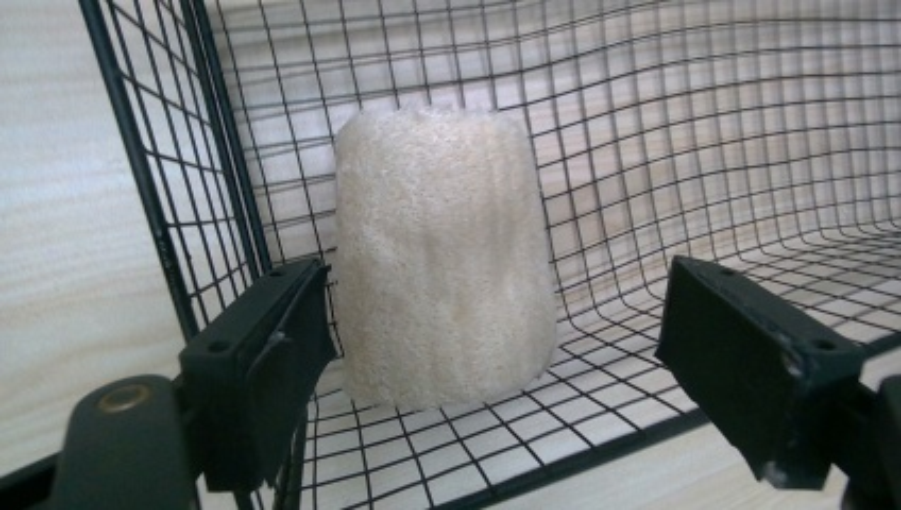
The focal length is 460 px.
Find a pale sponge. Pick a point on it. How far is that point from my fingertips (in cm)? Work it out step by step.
Where the fingertips would meet: at (490, 285), depth ≈ 11.4 cm
Pale sponge: at (443, 256), depth ≈ 11.4 cm
Forward = object depth − fingertip depth = 11.4 − 11.4 = 0.0 cm
Right of the fingertips ≈ -1.2 cm
Down from the fingertips ≈ -0.7 cm
Total distance = √(forward² + right² + down²) = √(0.0² + (-1.2)² + (-0.7)²) = 1.4 cm
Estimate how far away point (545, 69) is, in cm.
18.4
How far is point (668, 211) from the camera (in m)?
0.205
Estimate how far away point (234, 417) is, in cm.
6.4
